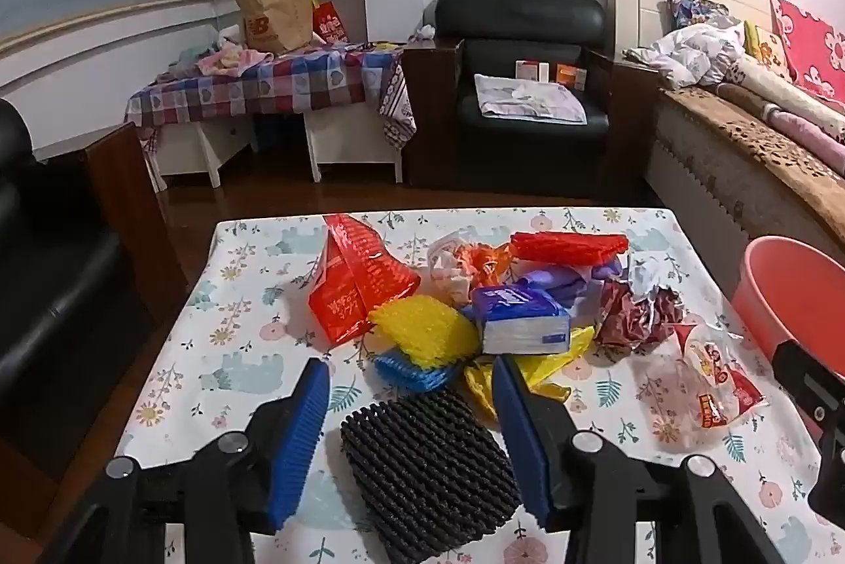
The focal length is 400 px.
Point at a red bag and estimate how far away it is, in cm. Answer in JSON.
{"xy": [355, 275], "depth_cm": 29.4}
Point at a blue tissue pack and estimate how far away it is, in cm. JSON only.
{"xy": [519, 319], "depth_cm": 22.1}
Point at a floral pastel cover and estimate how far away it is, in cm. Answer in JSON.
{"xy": [235, 307], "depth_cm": 32.4}
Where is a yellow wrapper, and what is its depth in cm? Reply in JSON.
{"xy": [537, 369], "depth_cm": 23.7}
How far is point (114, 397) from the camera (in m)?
0.776
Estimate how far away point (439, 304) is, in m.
0.292
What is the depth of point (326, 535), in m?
0.176
